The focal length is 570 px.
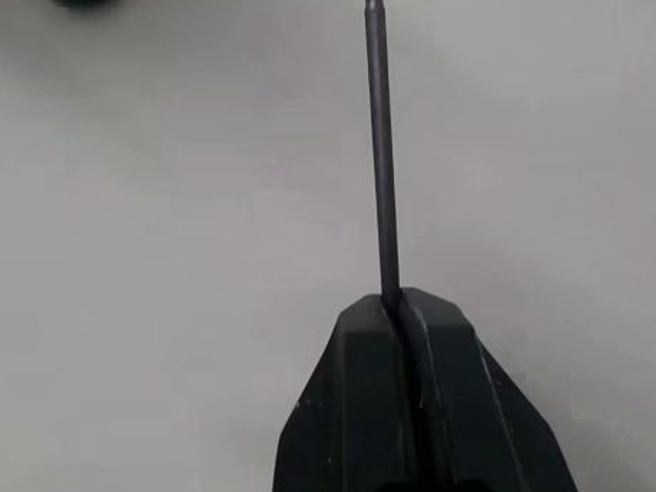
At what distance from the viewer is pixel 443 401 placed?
6.4 cm

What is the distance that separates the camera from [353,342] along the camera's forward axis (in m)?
0.074

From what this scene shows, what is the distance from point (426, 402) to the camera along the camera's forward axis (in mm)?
67

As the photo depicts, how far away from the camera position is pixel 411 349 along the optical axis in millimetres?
77

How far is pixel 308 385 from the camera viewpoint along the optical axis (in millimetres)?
74

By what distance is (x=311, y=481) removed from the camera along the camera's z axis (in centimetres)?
6.0

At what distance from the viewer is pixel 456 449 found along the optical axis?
5.9 cm
